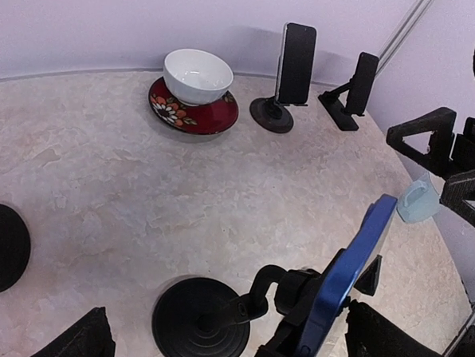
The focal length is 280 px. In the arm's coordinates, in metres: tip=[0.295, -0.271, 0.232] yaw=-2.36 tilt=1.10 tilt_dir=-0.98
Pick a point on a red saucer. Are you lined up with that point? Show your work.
Red saucer: pixel (213, 118)
Spot straight below the gripper: (161, 345)
Offset right in the picture ≈ 0.055 m
Offset up in the picture ≈ 0.353 m
Picture right, in the arm's axes = (cos(yaw), sin(yaw)) = (cos(-2.36), sin(-2.36)) = (-0.710, -0.704)
Picture up, in the arm's axes = (-sin(yaw), cos(yaw)) = (0.704, -0.710)
Move = offset right · picture right + offset up · picture up = 0.055 · (-0.710, -0.704) + 0.353 · (0.704, -0.710) = (0.209, -0.289) m
New position = tip + move = (0.295, -0.271) + (0.209, -0.289) = (0.504, -0.560) m
Distance to move = √(0.209² + (-0.289)²) = 0.357 m
Lined up (within 0.02 m)? 0.357 ≥ 0.02, so no
